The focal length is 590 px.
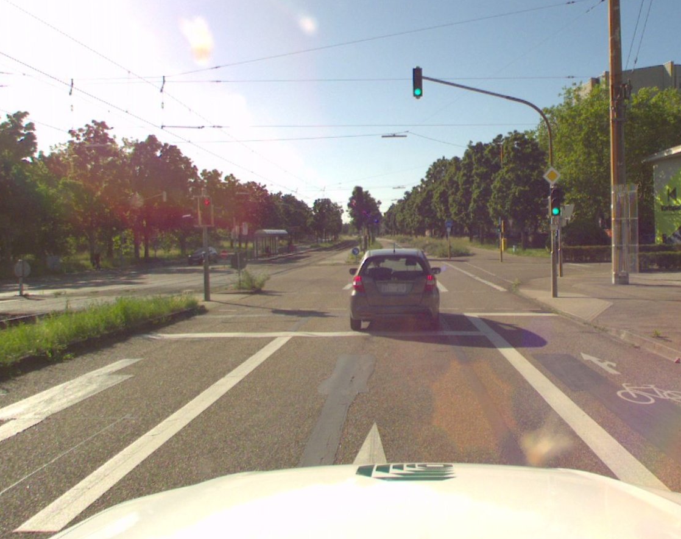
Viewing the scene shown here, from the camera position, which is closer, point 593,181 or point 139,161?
point 593,181

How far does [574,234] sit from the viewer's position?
45875 millimetres

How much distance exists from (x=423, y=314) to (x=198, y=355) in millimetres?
3839

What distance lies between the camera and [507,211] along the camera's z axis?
169ft

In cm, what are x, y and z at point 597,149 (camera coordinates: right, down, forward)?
(2323, -1059, 5041)

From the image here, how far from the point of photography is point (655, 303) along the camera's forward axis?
1351 cm

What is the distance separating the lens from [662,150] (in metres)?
45.4

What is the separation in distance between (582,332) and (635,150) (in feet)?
157

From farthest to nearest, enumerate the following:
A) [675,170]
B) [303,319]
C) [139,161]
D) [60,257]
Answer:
[139,161]
[60,257]
[675,170]
[303,319]

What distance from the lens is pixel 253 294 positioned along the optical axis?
67.3ft

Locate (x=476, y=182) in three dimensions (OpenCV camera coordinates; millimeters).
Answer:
(15423, -9543, 64056)

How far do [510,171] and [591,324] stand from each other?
4166cm

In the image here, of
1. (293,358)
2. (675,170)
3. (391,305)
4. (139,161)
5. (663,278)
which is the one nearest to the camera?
(293,358)

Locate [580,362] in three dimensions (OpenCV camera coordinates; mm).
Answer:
(3183, 1200, 7535)

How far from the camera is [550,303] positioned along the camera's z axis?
15.4m

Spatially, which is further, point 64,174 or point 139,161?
point 139,161

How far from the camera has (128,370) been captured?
7.99 meters

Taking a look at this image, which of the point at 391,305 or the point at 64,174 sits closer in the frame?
the point at 391,305

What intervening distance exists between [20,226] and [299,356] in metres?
52.9

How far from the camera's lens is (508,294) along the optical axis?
722 inches

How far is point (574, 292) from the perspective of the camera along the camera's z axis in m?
17.7

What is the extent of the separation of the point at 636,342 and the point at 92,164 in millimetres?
54770

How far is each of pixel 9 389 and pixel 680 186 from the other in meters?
49.8
